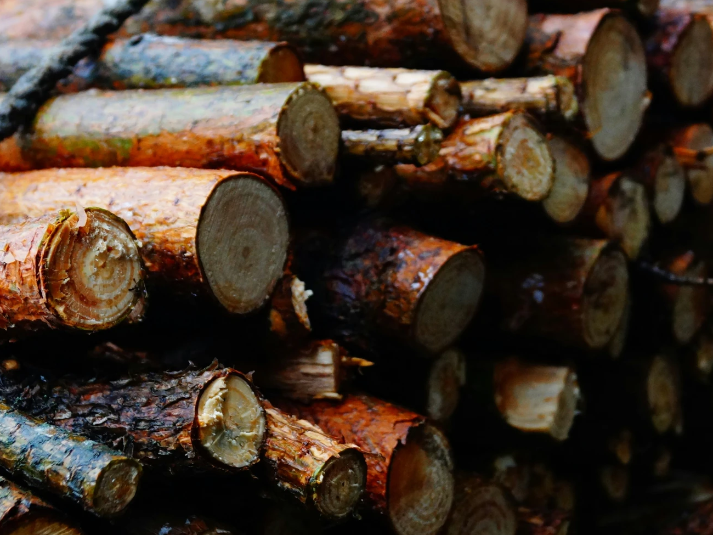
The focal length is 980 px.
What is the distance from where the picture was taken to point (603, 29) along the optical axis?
101 inches

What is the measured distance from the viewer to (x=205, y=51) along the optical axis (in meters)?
2.51

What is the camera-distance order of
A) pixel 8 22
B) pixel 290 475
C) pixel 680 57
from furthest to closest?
1. pixel 8 22
2. pixel 680 57
3. pixel 290 475

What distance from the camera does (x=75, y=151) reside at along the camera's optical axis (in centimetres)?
245

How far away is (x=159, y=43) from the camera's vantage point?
2.64 meters

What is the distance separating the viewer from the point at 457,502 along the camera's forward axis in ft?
7.37

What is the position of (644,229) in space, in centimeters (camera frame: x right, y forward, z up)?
(81, 272, 11)

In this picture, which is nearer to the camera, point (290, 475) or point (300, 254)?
point (290, 475)

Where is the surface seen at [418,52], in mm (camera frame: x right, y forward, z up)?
(154, 2435, 529)

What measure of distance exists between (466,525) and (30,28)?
2.11 m

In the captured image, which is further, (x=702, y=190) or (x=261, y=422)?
(x=702, y=190)

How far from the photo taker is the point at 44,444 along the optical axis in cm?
175

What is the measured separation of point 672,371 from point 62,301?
1.83 meters

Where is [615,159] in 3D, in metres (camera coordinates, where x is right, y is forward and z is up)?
(0.72, 2.69, 0.30)

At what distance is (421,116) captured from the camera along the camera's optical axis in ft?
7.34

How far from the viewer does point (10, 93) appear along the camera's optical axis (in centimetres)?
254

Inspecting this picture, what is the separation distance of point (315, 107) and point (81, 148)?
612 mm

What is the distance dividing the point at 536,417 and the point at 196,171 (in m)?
1.03

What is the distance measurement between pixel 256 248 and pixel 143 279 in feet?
0.82

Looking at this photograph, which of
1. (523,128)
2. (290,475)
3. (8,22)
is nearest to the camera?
(290,475)

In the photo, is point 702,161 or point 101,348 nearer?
point 101,348

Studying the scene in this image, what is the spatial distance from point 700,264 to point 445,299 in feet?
3.73

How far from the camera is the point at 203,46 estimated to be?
253cm
